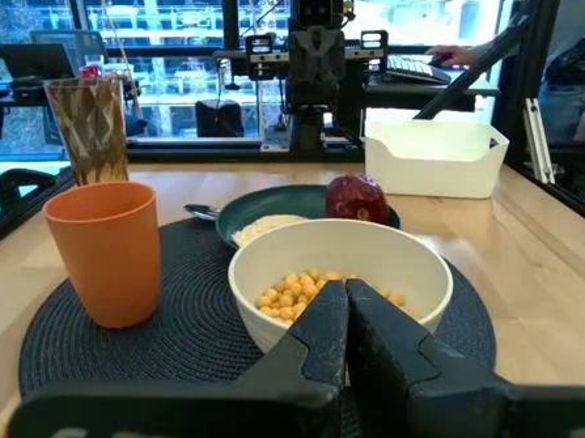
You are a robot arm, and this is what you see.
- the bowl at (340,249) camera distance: 35.9 cm
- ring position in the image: Not in the image
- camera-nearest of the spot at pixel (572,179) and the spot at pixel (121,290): The spot at pixel (121,290)
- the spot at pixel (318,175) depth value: 68.2 cm
